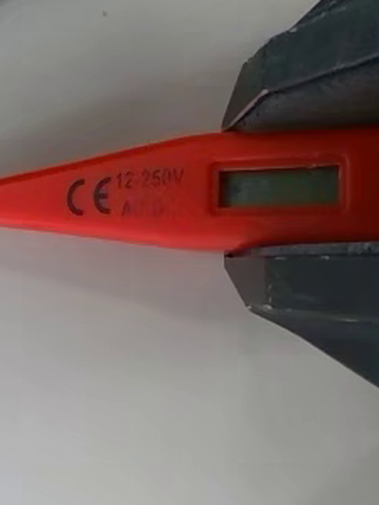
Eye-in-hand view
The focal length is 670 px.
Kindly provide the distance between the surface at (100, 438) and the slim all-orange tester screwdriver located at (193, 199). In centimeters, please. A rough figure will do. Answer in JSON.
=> {"value_cm": 4}
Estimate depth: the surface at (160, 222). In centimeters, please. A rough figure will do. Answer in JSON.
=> {"value_cm": 9}
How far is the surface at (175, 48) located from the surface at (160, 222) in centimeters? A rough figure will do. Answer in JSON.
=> {"value_cm": 3}
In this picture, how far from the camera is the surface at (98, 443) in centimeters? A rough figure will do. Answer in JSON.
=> {"value_cm": 10}
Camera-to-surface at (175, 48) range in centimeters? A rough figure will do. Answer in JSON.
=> {"value_cm": 10}
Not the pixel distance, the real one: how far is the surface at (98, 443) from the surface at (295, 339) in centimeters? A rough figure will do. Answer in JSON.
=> {"value_cm": 4}
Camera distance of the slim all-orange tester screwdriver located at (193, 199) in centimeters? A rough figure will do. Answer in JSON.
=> {"value_cm": 9}
